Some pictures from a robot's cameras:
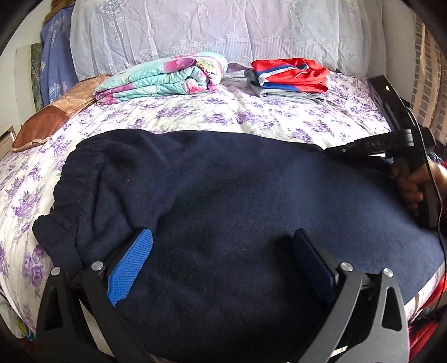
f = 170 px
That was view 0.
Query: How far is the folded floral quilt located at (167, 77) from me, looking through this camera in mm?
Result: The camera is 413 mm from the folded floral quilt located at (167, 77).
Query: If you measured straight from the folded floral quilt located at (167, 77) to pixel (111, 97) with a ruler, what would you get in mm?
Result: My estimate is 212 mm.
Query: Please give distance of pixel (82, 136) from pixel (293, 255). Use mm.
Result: That's roughly 389 mm.
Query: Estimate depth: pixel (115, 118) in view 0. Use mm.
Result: 312 mm.
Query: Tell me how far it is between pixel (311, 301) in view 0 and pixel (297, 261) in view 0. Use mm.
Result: Just about 29 mm.
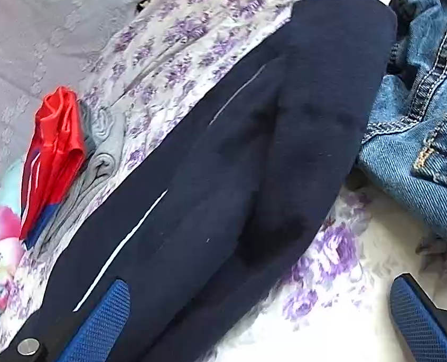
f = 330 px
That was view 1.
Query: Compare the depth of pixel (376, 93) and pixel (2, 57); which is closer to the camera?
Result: That's pixel (376, 93).
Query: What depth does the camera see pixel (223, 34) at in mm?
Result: Close to 443 mm.
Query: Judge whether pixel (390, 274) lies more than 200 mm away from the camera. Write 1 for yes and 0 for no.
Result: 0
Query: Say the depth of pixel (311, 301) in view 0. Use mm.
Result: 72 mm from the camera.
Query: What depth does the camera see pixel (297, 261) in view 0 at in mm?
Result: Its depth is about 93 mm.
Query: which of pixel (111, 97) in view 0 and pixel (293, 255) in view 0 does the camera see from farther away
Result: The farther one is pixel (111, 97) in view 0.
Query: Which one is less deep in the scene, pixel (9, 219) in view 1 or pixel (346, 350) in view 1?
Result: The nearer one is pixel (346, 350) in view 1.
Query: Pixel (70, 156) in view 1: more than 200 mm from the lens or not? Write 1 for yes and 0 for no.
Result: 1
